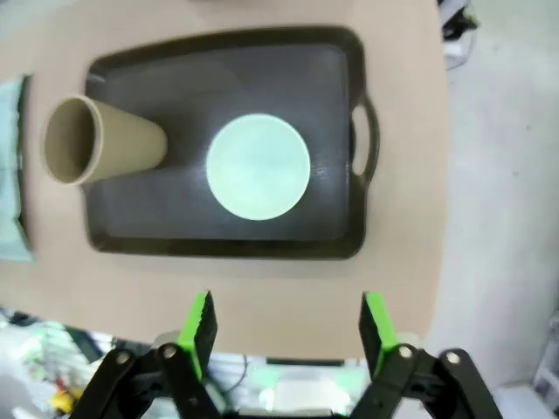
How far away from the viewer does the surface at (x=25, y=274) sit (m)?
Estimated at 0.466 m.
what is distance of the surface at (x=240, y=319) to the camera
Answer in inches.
It's 17.0 in away.
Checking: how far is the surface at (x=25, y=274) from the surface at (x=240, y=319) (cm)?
Around 44.4 cm.
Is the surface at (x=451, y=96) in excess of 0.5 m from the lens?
yes
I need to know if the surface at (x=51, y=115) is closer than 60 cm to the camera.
yes
